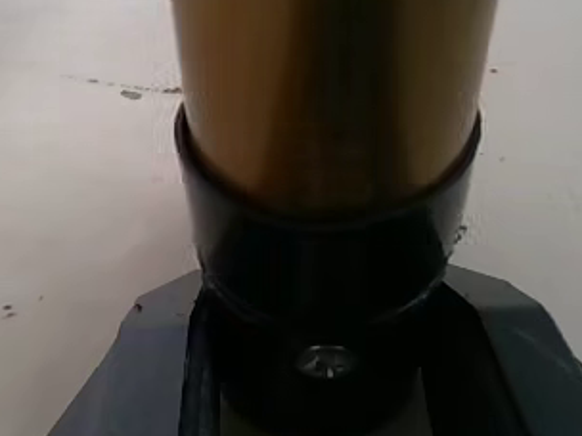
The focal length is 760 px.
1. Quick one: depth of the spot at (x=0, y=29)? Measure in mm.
152 mm
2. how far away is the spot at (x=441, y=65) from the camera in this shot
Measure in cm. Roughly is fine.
6 cm
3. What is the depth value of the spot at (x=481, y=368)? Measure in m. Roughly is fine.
0.07 m
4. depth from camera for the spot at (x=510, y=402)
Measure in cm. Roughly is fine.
7 cm
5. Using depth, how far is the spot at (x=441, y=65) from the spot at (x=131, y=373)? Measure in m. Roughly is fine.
0.04 m
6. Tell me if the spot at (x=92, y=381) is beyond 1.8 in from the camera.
yes
